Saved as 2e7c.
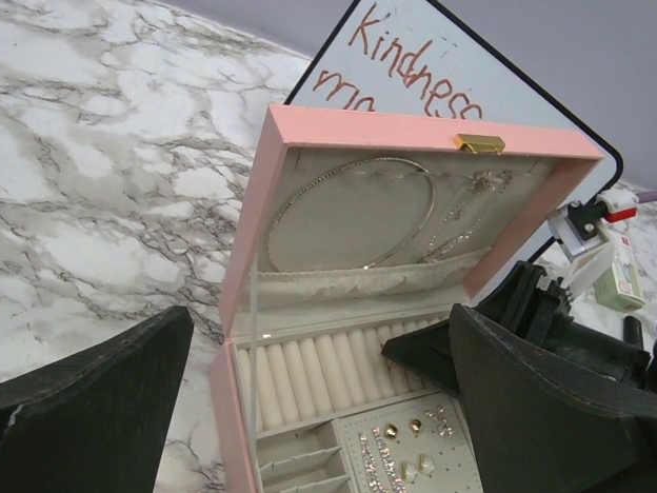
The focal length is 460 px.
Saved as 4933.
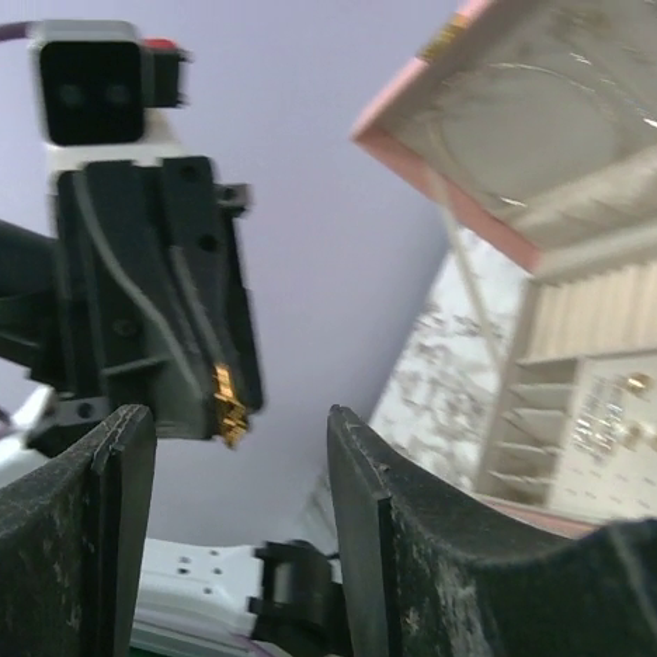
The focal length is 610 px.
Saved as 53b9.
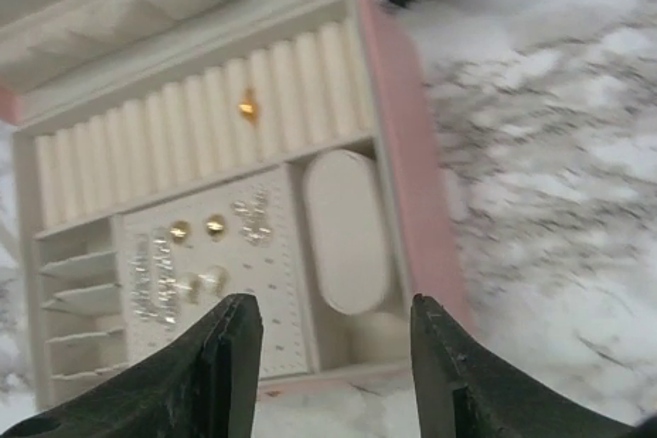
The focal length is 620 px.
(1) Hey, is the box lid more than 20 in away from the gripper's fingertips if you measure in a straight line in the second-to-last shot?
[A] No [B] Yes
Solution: [A]
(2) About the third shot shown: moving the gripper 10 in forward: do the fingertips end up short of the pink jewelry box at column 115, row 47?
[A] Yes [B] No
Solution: [B]
